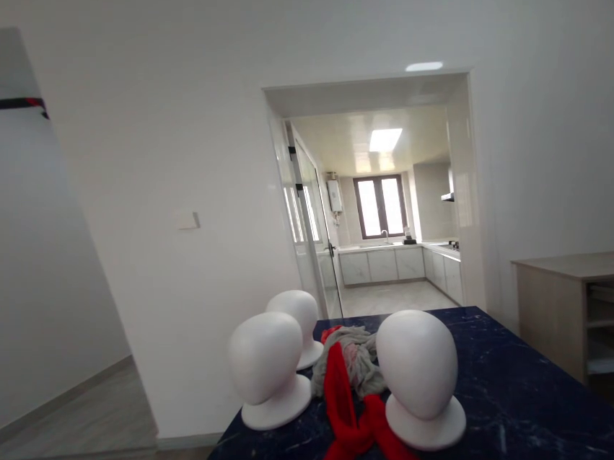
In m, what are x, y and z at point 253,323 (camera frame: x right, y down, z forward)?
(-0.123, 0.291, 0.562)

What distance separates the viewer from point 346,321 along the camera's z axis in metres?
1.02

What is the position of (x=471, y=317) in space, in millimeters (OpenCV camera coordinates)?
(661, 477, 770)

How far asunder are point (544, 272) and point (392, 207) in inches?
138.07

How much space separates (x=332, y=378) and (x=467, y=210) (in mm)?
1014

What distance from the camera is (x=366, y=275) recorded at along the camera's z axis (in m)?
3.85

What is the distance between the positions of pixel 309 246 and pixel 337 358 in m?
0.79

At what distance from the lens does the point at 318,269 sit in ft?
4.47

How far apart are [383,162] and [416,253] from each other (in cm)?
218.2

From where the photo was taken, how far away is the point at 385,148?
2449 mm

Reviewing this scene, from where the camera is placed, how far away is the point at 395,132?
6.914 feet

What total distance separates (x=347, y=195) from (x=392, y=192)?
33.34 inches

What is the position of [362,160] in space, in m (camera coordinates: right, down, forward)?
(0.906, -1.515, 3.748)

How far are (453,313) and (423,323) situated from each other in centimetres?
64.2

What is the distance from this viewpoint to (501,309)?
2.863 feet

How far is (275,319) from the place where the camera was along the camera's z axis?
58.0 centimetres

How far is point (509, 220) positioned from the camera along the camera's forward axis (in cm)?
80.9

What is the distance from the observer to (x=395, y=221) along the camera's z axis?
13.164 ft
